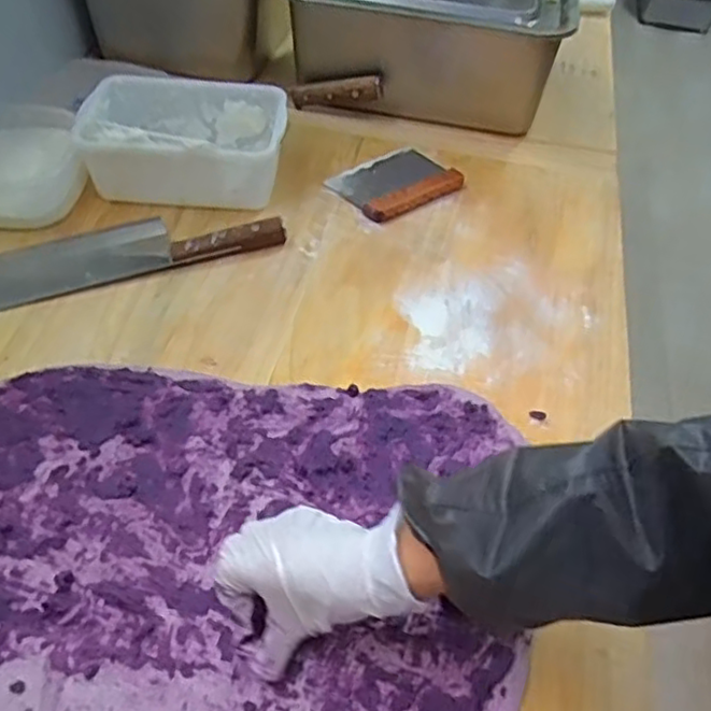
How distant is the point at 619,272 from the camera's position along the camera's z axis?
31.33 inches

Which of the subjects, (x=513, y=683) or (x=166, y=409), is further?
(x=166, y=409)

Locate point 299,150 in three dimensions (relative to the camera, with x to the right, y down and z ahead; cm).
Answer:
(-7.3, -26.9, 92.5)

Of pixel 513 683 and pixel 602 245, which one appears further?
pixel 602 245

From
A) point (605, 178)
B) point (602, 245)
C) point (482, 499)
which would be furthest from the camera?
point (605, 178)

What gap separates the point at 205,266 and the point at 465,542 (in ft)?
1.577

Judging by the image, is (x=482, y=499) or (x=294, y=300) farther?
(x=294, y=300)

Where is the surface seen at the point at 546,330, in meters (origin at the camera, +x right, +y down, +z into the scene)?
(0.201, -0.026, 0.737)

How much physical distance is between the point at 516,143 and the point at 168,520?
0.710m

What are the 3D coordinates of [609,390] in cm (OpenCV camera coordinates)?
(24.0, 3.4, 66.4)

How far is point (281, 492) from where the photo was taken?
568 mm

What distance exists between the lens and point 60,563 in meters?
0.529

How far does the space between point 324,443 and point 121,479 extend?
0.168 meters

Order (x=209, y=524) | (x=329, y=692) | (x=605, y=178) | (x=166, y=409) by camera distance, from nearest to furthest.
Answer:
(x=329, y=692)
(x=209, y=524)
(x=166, y=409)
(x=605, y=178)

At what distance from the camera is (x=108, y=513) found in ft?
1.820

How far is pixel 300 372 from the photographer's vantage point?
26.26 inches

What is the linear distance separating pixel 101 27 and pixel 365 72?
15.69 inches

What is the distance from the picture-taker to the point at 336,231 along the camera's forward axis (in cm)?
81.9

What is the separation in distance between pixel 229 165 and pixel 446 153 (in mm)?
320

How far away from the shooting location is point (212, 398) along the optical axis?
0.634 meters

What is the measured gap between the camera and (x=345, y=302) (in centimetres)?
75.2

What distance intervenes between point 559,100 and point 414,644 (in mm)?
945

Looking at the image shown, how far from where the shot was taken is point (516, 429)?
632 mm
